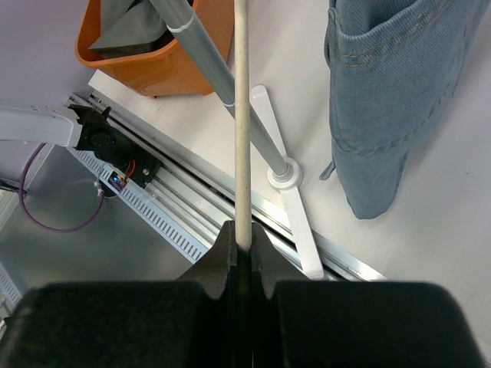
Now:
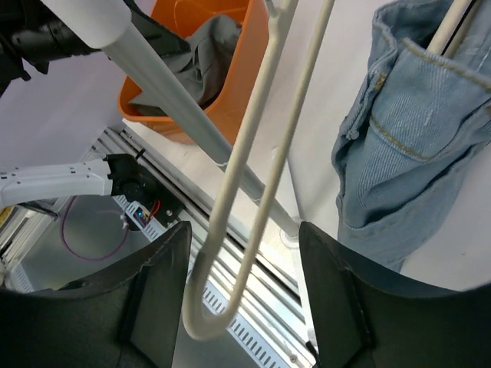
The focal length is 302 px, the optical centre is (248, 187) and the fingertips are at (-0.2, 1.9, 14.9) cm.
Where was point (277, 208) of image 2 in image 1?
[262, 132]
